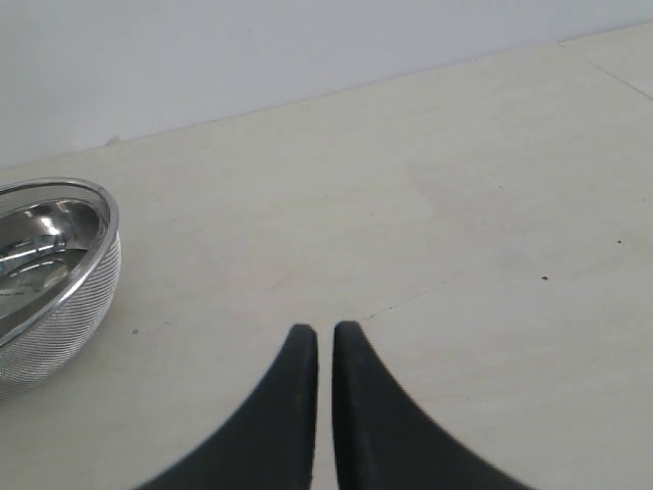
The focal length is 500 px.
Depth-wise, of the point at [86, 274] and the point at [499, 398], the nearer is the point at [499, 398].
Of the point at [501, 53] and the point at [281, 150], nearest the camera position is the point at [281, 150].
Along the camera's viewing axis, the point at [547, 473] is 24.2 centimetres out.
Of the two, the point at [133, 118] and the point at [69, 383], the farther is the point at [133, 118].
